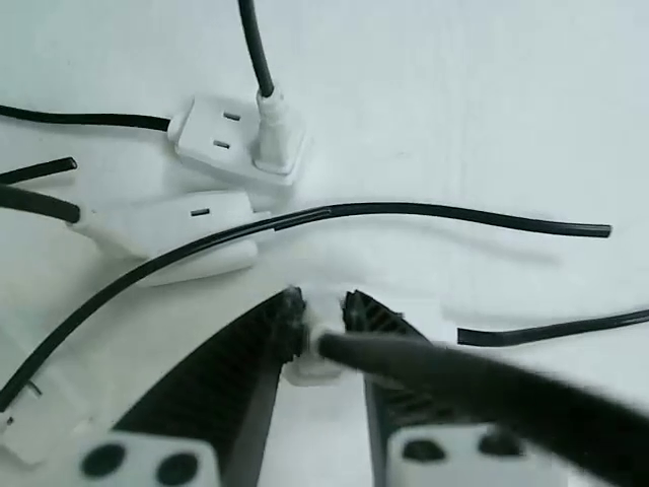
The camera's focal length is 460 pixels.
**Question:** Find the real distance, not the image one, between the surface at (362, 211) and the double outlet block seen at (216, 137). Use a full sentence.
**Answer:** The straight-line distance between the surface at (362, 211) and the double outlet block seen at (216, 137) is 65 millimeters.

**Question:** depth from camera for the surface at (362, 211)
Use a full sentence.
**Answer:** Measured from the camera, the surface at (362, 211) is 189 millimeters away.

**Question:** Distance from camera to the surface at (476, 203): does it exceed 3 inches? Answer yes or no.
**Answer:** yes

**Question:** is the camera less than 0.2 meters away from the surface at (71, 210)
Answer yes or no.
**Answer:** yes

